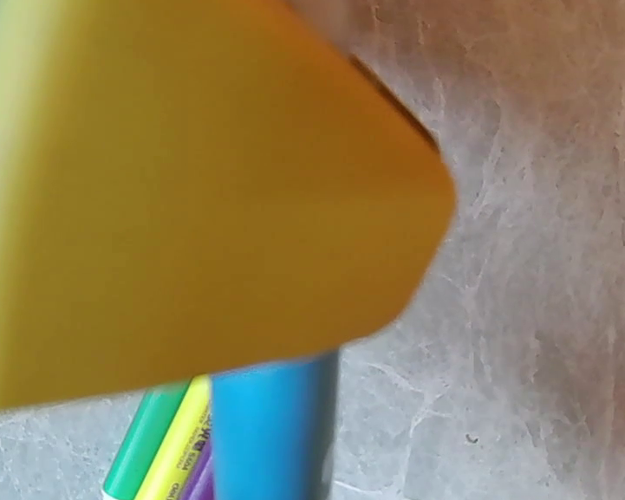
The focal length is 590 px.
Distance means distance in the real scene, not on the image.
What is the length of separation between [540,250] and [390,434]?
3.22 inches

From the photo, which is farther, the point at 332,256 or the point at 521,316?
the point at 521,316

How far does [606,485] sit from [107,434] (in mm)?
196

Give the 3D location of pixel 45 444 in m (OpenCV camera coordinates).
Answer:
(-0.119, 0.089, 0.232)

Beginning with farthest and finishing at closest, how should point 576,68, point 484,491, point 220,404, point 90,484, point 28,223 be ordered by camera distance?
point 90,484
point 576,68
point 484,491
point 220,404
point 28,223

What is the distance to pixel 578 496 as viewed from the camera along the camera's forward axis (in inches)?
6.64

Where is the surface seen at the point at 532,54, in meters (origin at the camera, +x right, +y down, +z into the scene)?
(0.088, -0.076, 0.207)

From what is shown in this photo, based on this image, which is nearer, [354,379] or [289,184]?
[289,184]

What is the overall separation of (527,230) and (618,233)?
3.5 centimetres

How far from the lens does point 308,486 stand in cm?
6.6

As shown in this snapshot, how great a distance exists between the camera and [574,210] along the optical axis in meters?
0.191

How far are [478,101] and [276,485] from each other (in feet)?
0.591

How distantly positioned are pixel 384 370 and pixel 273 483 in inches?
5.44

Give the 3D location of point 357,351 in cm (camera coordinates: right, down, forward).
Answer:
(1.6, 3.6, 20.3)

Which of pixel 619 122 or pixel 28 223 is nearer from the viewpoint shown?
pixel 28 223

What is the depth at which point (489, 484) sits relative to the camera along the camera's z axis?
7.05 inches

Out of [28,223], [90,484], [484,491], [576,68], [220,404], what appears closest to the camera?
[28,223]

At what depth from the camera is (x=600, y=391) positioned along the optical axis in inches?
6.88

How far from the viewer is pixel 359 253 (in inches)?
1.69

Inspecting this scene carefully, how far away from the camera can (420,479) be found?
0.187 meters

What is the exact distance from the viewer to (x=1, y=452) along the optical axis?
0.784ft

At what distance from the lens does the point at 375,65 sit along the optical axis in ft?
0.739

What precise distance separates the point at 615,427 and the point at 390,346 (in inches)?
3.41
